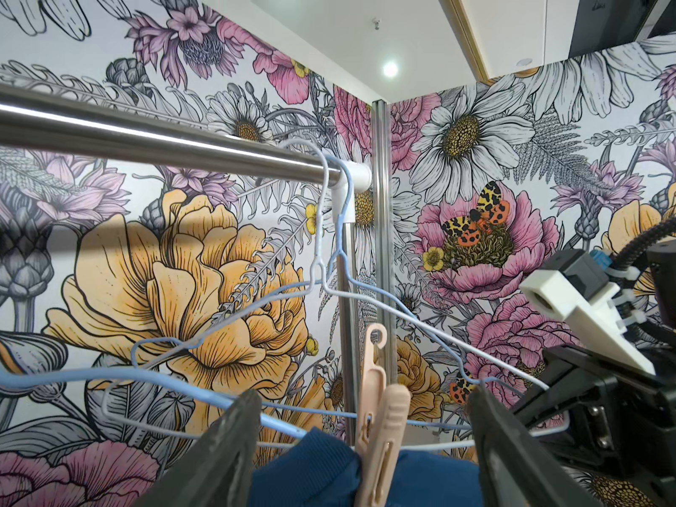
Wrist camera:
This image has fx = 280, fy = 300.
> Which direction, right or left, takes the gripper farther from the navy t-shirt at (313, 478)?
right
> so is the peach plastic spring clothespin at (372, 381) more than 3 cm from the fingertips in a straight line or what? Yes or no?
Yes
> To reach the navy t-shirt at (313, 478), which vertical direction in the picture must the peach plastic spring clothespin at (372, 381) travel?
down
